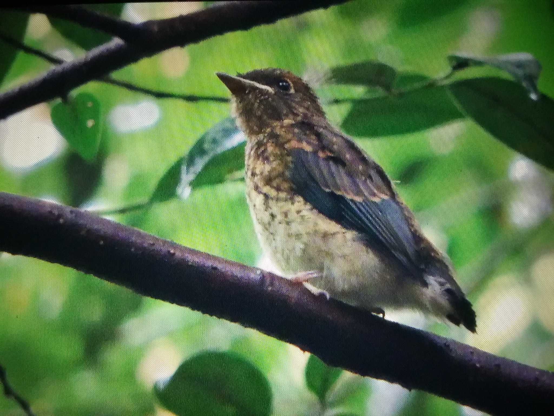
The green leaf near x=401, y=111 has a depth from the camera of 306mm.
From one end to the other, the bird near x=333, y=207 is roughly 121mm.
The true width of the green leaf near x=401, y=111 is 18mm.
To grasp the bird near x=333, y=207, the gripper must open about 47mm.
